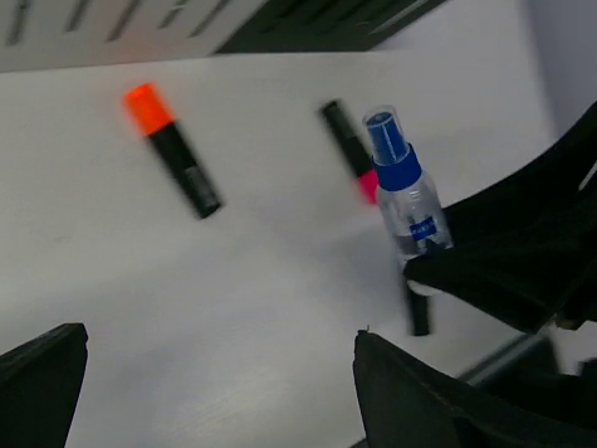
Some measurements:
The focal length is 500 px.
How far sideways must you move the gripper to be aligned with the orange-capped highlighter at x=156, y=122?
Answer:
Just about 5.3 cm to the left.
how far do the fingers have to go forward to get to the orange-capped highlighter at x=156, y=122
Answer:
The orange-capped highlighter at x=156, y=122: 23.1 cm.
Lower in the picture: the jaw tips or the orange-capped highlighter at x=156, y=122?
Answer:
The jaw tips are lower in the picture.
